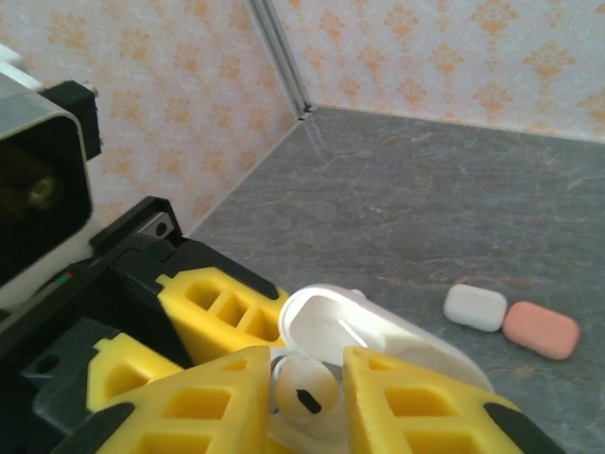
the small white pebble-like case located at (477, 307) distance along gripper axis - 24.2 cm.
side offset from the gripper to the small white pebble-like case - 18.1 cm right.
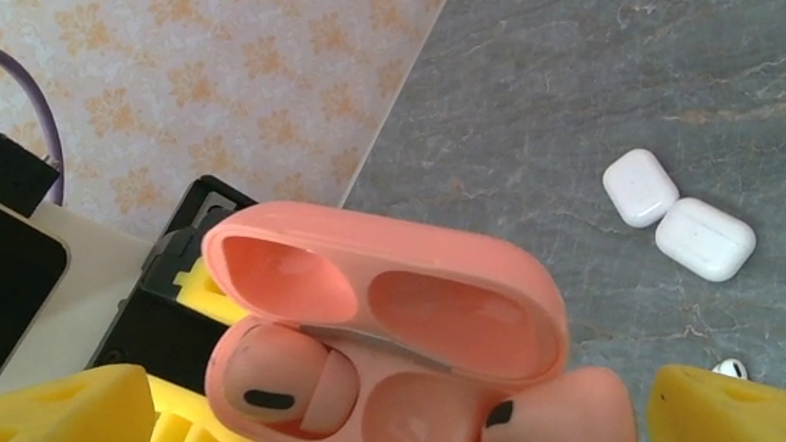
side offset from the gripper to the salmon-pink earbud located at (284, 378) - 1.7 cm left.
